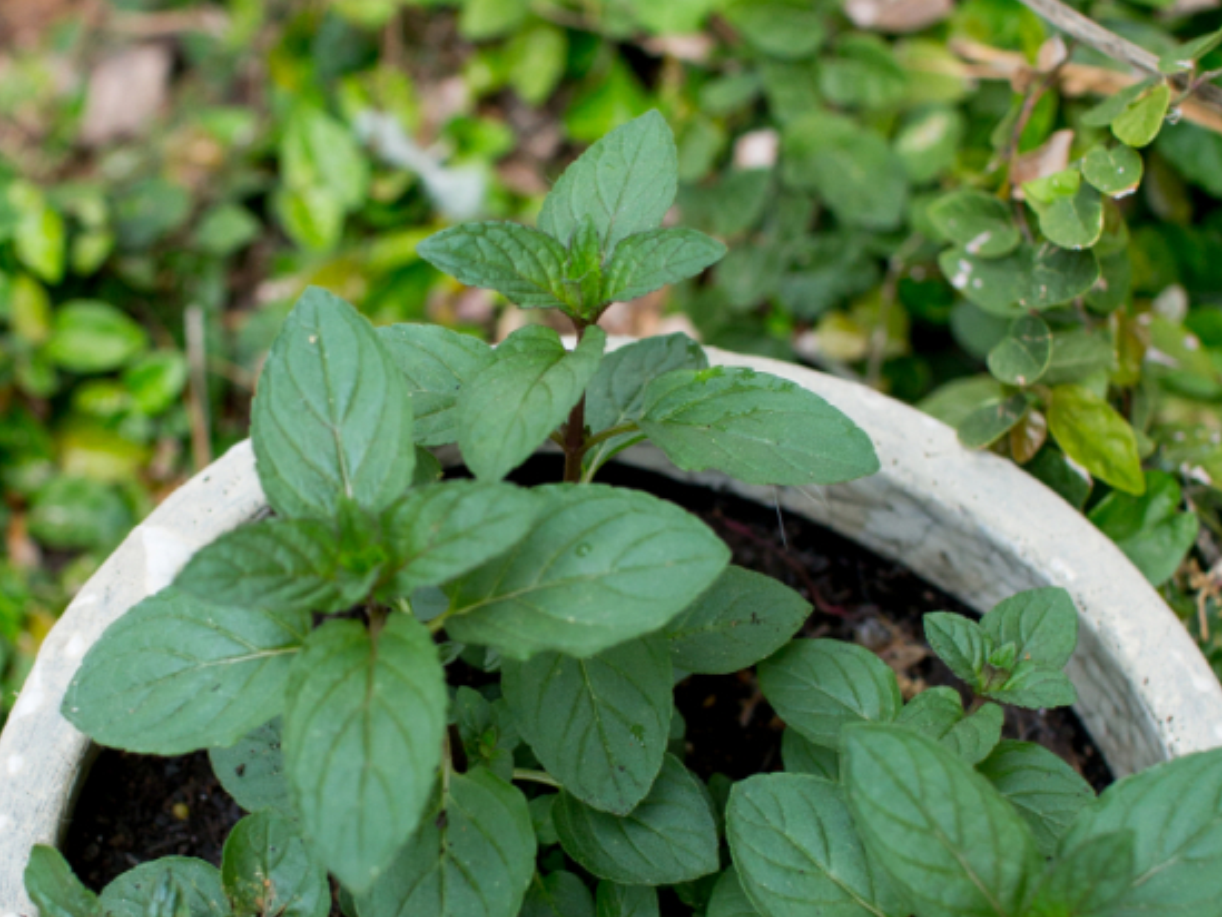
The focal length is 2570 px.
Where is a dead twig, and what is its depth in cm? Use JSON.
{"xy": [1211, 99], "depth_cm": 64.0}
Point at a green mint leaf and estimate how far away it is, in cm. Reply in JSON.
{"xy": [584, 577], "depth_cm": 46.2}
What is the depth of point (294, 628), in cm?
47.3
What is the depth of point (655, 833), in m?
0.509
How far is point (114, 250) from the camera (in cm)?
83.0
